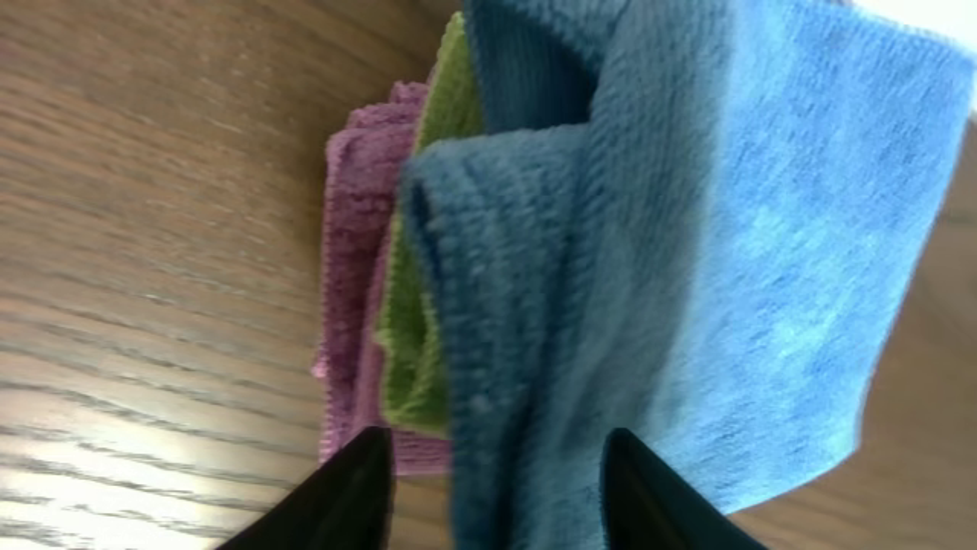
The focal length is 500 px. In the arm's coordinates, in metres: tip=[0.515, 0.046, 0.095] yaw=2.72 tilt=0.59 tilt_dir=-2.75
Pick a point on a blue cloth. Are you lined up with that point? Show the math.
Blue cloth: pixel (669, 237)
Going straight down, the gripper lands at: (485, 451)
Error right in the picture ~ 0.033 m
Error up in the picture ~ 0.041 m
Picture right, in the arm's axes = (cos(yaw), sin(yaw)) = (cos(2.72), sin(2.72)) = (-0.912, 0.409)
Picture up, in the arm's axes = (-sin(yaw), cos(yaw)) = (-0.409, -0.912)
Move = error right * picture right + error up * picture up = 0.033 * (-0.912, 0.409) + 0.041 * (-0.409, -0.912) = (-0.047, -0.024) m
Goal = tip + move = (0.515, 0.046) + (-0.047, -0.024) = (0.468, 0.022) m
Length of the move = sqrt((-0.047)**2 + (-0.024)**2) = 0.053 m
Lined up (within 0.02 m)? 0.053 >= 0.02, so no
